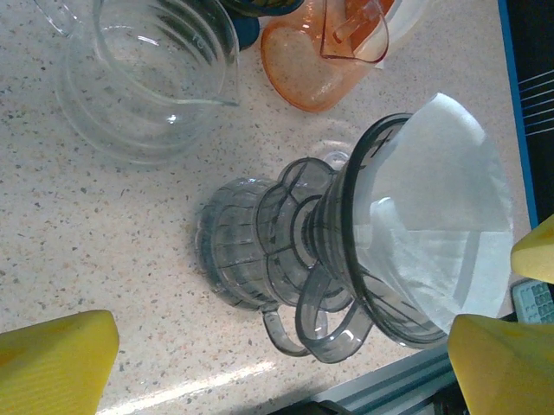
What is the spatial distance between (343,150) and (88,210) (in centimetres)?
25.7

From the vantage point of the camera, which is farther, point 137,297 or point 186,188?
point 186,188

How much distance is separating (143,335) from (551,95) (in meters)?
0.812

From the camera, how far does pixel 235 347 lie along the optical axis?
0.276 metres

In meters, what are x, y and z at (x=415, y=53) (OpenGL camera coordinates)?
(0.199, 0.221, -0.479)

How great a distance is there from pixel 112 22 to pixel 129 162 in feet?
0.356

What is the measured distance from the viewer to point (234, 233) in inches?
8.75

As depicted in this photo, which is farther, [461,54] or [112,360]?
[461,54]

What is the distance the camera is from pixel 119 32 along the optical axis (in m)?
0.256

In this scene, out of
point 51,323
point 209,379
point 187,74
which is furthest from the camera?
point 187,74

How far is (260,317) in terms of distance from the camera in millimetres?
291

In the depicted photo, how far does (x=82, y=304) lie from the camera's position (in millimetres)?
221

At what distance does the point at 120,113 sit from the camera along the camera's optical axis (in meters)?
0.249

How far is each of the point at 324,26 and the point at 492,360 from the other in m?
0.350

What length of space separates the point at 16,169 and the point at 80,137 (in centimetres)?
4.3

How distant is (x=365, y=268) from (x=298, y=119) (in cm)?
24.6

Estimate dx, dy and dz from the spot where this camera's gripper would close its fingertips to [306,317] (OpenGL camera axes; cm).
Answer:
(1.2, -1.6, -5.9)

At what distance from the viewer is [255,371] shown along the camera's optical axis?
283 mm

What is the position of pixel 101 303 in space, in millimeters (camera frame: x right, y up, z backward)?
(-119, -65, -228)

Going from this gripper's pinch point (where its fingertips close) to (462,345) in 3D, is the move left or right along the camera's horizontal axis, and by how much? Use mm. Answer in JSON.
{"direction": "right", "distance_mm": 47}

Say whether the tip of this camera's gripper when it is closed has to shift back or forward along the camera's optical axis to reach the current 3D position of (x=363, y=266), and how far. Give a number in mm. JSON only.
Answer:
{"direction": "forward", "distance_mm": 31}

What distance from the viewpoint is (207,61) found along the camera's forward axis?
294 millimetres

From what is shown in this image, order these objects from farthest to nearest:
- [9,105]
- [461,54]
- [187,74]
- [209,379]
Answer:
1. [461,54]
2. [187,74]
3. [209,379]
4. [9,105]

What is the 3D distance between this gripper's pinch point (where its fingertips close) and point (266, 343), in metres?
0.216

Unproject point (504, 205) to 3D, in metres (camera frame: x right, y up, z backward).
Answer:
(0.113, 0.001, -0.165)

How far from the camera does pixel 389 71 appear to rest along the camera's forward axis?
43.7cm
